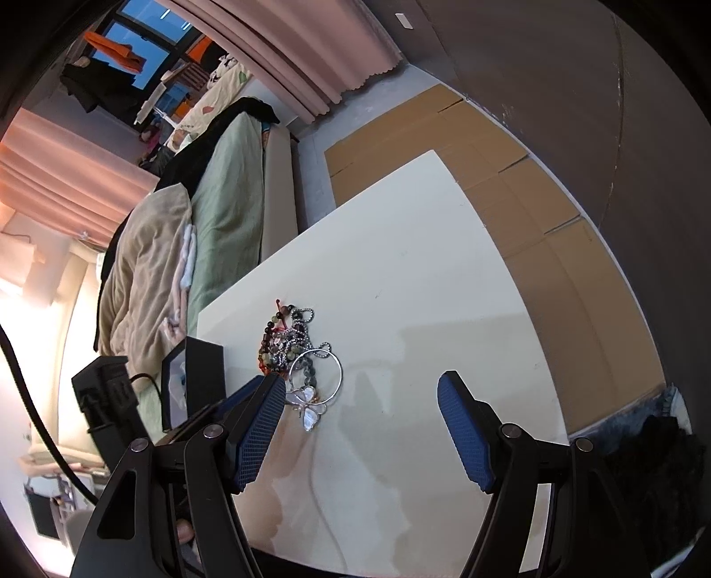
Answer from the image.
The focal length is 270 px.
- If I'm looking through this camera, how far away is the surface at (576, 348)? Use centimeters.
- Approximately 43.9 centimeters.
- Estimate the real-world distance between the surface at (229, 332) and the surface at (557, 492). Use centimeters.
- About 38.0 centimeters apart.
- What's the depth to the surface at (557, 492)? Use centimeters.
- Around 5.4 centimeters.
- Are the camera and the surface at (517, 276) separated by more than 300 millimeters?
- yes
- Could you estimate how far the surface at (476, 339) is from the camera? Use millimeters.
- The surface at (476, 339) sits about 169 millimeters away.
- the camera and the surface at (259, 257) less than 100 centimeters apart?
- yes
